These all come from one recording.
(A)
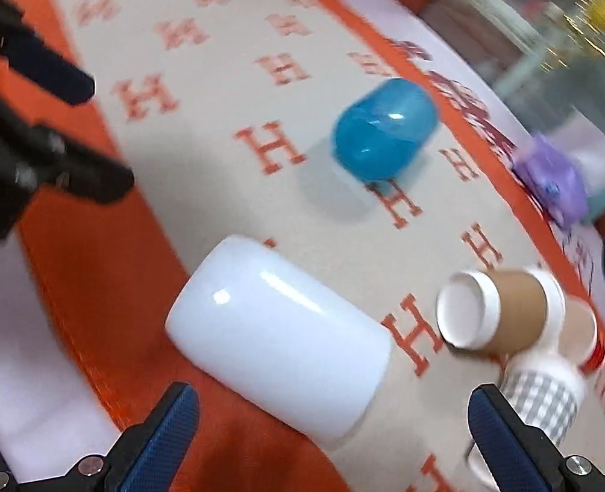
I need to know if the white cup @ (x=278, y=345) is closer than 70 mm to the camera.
No.
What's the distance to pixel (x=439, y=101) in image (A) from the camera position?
472 mm.
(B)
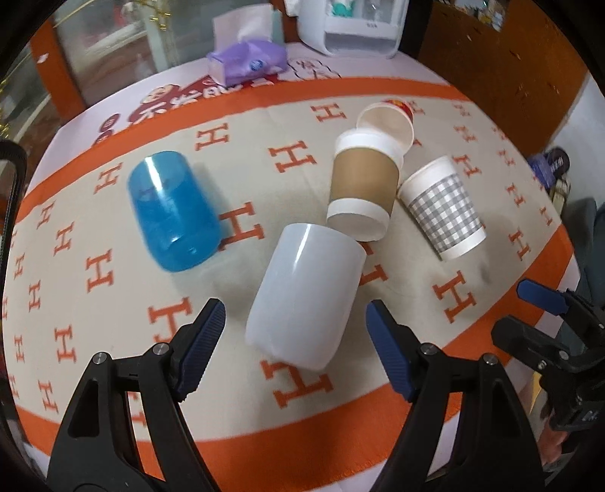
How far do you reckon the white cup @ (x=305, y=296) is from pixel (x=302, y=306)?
7 mm.
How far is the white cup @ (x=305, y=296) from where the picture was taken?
138 mm.
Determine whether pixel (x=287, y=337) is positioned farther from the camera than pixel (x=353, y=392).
No.
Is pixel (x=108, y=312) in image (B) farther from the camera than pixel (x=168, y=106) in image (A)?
No.
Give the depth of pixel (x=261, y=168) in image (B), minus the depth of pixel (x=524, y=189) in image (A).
-217 mm.
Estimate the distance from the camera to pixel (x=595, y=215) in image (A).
533 mm.
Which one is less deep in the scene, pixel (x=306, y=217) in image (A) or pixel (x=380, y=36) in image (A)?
Pixel (x=306, y=217) in image (A).
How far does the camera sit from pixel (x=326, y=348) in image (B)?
135 mm.
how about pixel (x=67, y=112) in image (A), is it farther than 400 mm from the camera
No.
